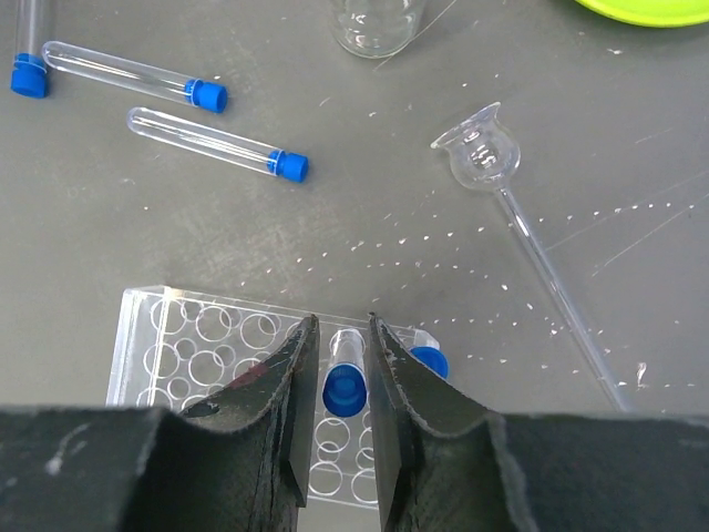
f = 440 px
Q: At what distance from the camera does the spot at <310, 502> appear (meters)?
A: It's 0.21 meters away.
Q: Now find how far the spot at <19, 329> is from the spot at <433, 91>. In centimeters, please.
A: Estimated: 24 centimeters.
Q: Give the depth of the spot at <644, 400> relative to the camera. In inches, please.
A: I'd say 8 inches.
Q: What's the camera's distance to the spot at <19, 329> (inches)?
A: 8 inches or so.
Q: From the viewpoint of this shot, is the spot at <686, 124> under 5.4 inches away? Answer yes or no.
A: No
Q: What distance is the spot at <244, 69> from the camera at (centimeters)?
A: About 21 centimeters.
